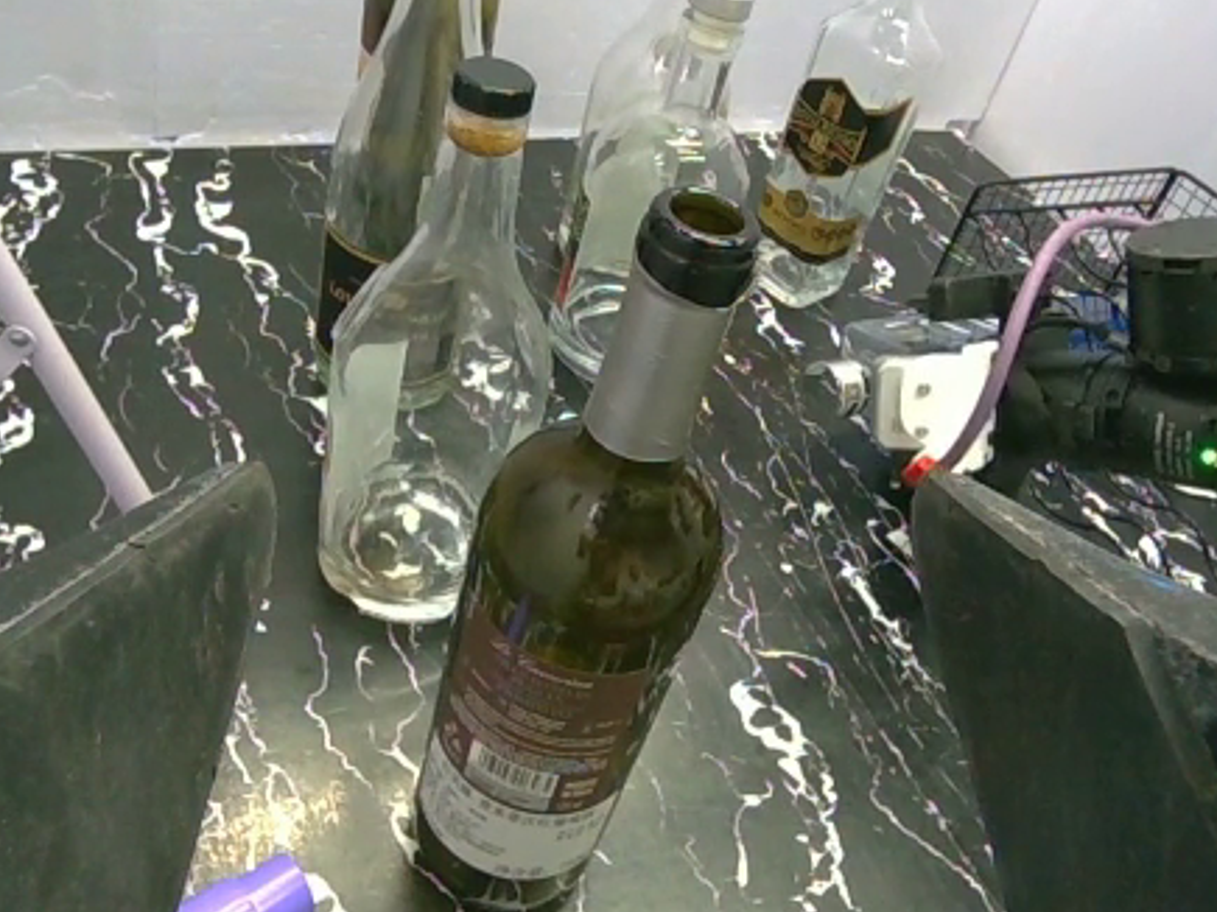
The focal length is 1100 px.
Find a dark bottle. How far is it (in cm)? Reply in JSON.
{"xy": [591, 569], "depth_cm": 30.1}
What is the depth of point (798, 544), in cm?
59.7
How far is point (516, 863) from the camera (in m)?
0.379
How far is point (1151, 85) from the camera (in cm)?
94.7
